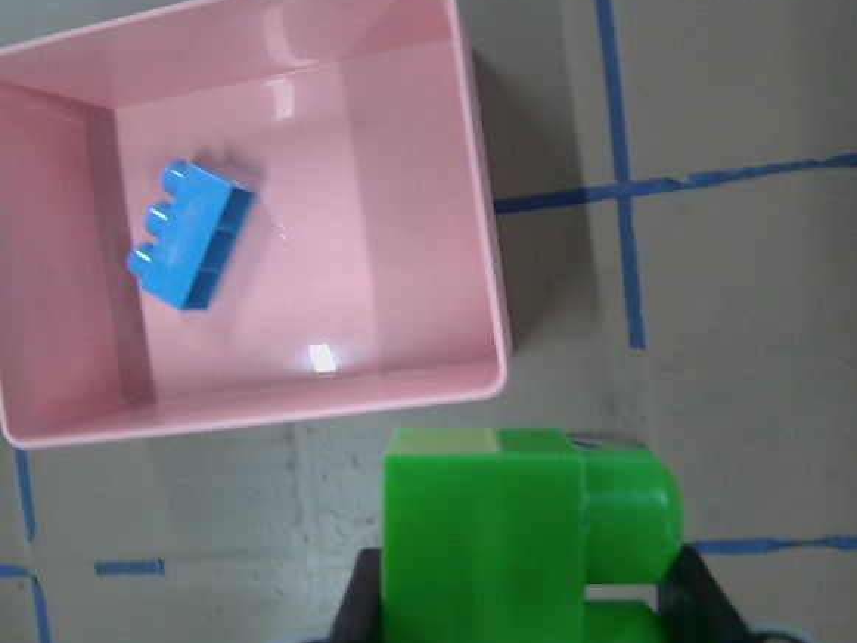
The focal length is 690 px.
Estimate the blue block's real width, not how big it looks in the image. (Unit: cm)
around 6.0 centimetres

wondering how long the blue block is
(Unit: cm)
around 9.3 centimetres

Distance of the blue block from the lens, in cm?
around 47.2 centimetres

